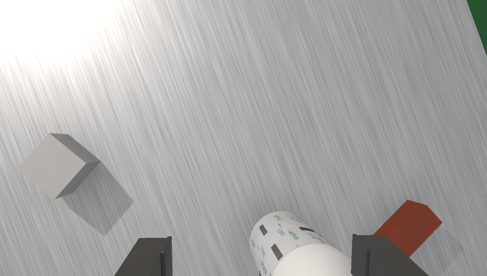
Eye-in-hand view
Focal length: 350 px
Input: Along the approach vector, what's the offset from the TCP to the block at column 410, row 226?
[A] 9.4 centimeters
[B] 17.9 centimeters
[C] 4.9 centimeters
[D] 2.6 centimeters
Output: [B] 17.9 centimeters
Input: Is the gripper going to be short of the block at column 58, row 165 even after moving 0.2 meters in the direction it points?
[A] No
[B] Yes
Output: [A] No
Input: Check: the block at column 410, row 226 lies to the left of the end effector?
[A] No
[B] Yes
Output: [A] No
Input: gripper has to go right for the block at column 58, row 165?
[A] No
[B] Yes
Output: [A] No
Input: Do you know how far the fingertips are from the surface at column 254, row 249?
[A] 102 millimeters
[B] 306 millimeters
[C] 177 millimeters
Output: [C] 177 millimeters
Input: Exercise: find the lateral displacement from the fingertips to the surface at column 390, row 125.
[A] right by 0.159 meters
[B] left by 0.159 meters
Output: [A] right by 0.159 meters
